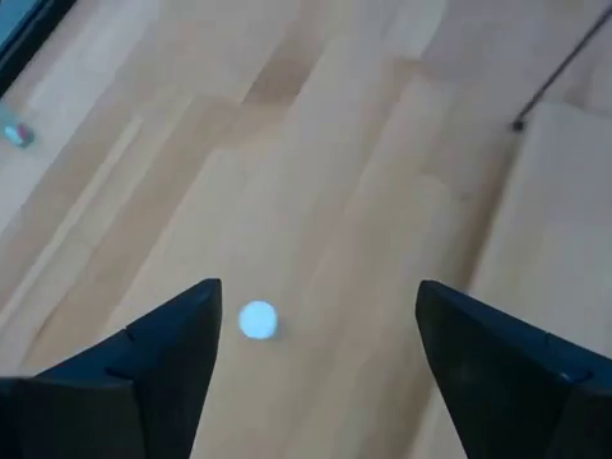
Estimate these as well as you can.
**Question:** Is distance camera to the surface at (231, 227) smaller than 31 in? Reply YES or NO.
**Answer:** YES.

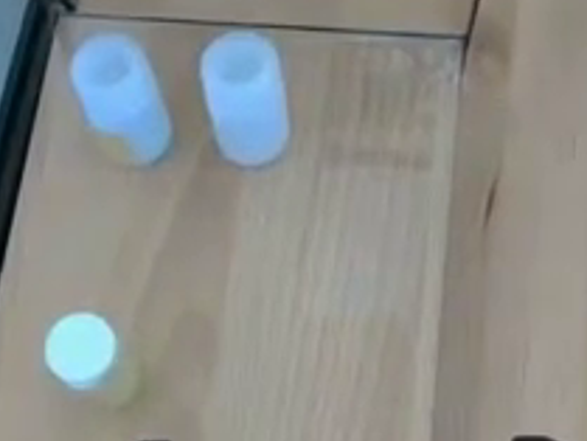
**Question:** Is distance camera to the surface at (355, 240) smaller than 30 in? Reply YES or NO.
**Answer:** YES.

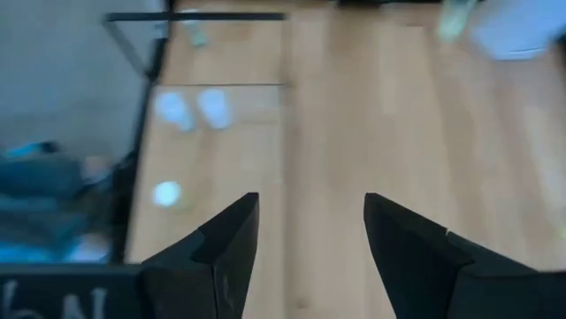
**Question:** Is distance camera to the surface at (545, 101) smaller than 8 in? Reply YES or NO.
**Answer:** NO.

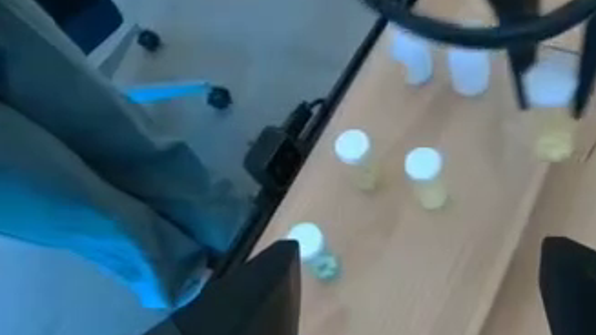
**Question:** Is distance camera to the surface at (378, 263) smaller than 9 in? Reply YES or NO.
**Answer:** NO.

